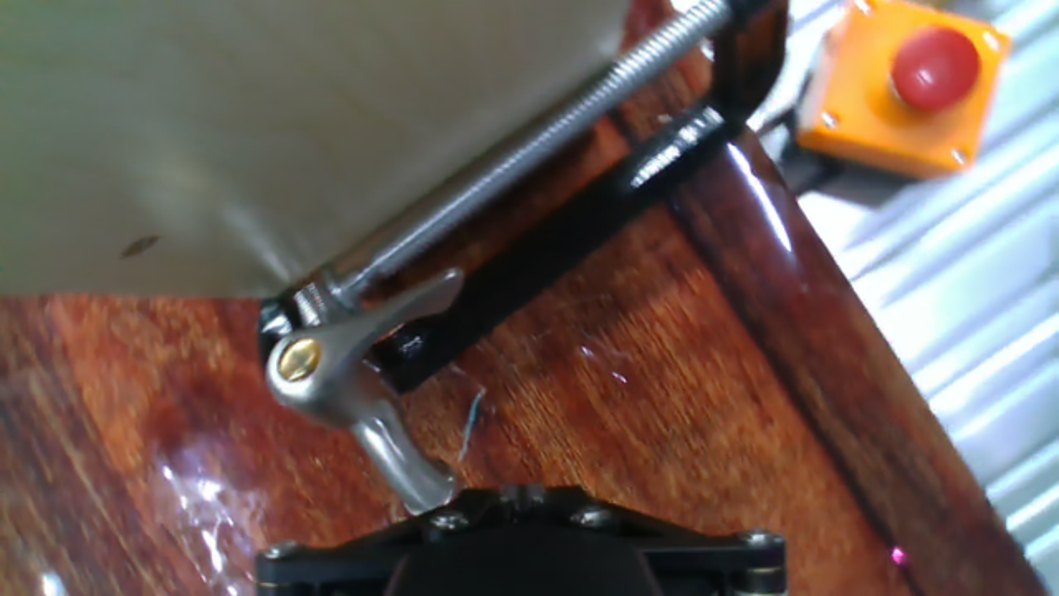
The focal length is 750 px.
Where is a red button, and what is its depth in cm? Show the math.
Pixel: (902, 75)
Edge pixels: (910, 38), (959, 100)
Apparent size = √((959 − 910)² + (100 − 38)²) = 79 px
Real size ≈ 3.7 cm
Depth = focal length × real size ÷ apparent size = 750 × 3.7 ÷ 79 = 35.1 cm
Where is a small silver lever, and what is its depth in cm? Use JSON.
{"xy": [356, 398], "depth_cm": 25.4}
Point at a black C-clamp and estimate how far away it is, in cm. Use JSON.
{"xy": [546, 225], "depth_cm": 38.8}
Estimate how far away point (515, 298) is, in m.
0.41
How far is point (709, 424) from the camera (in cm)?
42.4
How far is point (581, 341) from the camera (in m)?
0.43
